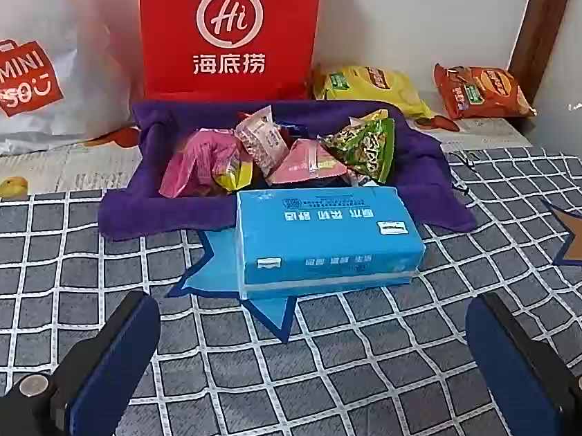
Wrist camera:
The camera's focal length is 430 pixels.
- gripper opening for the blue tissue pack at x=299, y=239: 9.3cm
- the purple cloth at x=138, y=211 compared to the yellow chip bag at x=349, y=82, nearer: the purple cloth
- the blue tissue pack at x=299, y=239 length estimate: 15.6cm
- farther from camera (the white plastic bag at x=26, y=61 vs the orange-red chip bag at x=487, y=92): the orange-red chip bag
